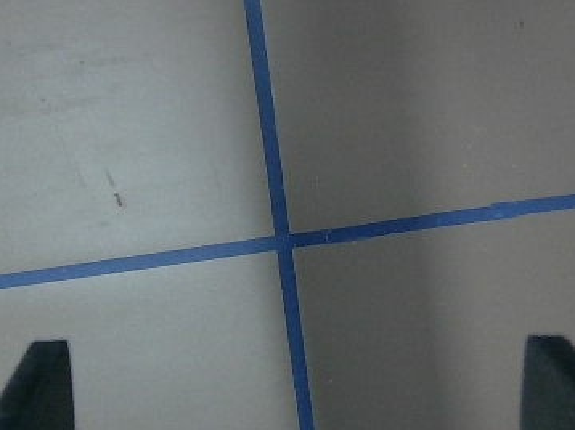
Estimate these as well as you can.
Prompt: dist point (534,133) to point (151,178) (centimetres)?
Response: 24.4

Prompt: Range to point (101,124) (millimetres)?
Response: 461

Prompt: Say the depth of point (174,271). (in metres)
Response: 0.495

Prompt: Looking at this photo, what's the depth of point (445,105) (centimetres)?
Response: 47.3

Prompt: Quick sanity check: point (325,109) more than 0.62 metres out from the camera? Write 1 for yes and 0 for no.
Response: 0

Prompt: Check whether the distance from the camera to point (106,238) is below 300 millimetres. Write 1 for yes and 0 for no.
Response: 0

